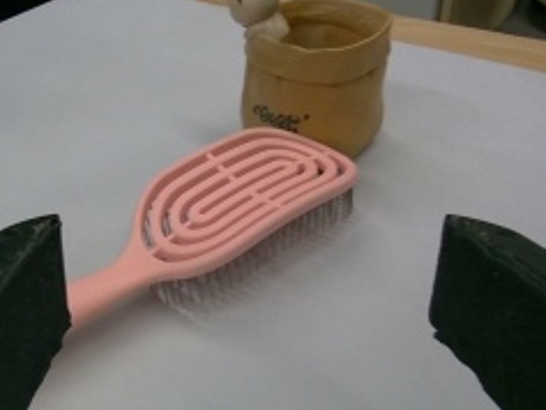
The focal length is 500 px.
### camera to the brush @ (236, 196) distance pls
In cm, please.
23.5 centimeters

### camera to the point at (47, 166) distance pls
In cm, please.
32.1 centimeters

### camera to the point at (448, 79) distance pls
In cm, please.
37.3 centimeters

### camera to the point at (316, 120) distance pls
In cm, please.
27.4 centimeters

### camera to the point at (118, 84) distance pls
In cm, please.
40.4 centimeters

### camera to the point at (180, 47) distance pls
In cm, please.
45.1 centimeters

